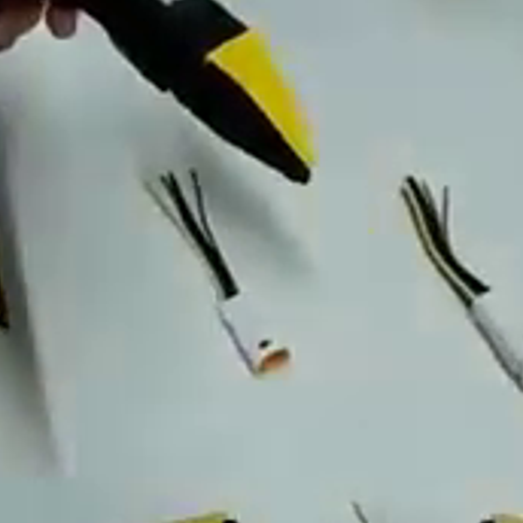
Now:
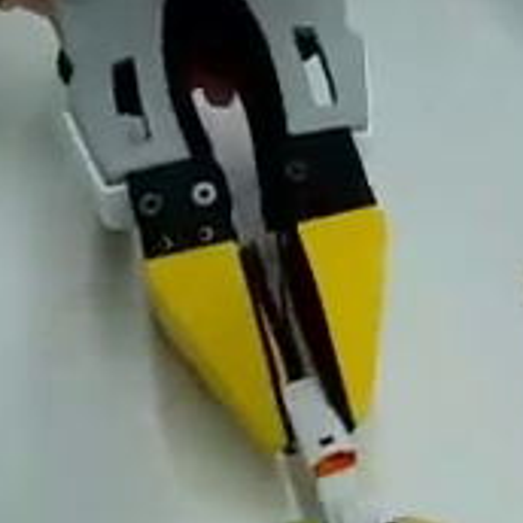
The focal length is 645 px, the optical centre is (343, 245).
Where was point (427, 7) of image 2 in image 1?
out of view
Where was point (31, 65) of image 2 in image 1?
out of view
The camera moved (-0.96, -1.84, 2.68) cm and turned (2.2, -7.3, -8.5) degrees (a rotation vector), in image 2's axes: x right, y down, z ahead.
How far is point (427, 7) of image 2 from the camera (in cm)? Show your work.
Same point in image 1: out of view, so can't triangulate
Depth: about 40.8 cm
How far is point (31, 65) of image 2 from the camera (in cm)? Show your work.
Same point in image 1: out of view, so can't triangulate
Depth: about 31.5 cm
